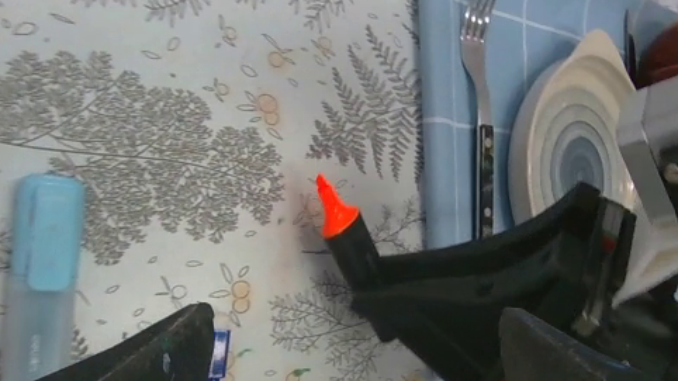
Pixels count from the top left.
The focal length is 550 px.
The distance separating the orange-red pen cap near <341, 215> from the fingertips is 12.2 centimetres.
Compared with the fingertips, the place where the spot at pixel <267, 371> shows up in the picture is lower.
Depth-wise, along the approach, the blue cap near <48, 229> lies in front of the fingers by 5.7 centimetres.
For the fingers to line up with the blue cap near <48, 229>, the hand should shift 11.8 centimetres to the left.
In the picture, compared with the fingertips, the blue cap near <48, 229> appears higher.
